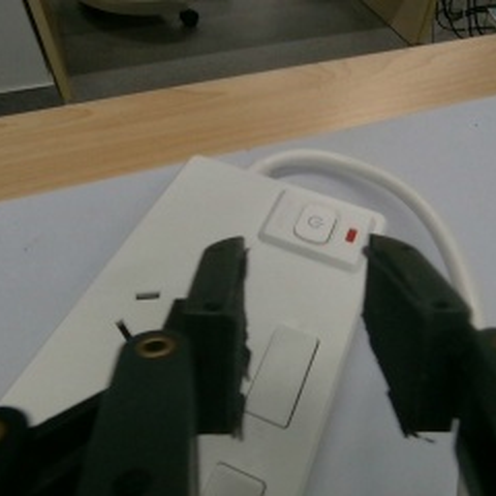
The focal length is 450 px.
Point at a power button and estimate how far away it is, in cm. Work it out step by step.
Location: (317, 222)
Edge pixels: (298, 218), (331, 229)
Size in pixels = sqrt((331 - 298)^2 + (229 - 218)^2) = 35 px
Actual size ≈ 1.3 cm
Distance = focal length * actual size / size in pixels = 450 * 1.3 / 35 = 16.7 cm
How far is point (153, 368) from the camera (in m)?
0.066
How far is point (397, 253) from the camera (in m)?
0.093
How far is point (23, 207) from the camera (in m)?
0.200
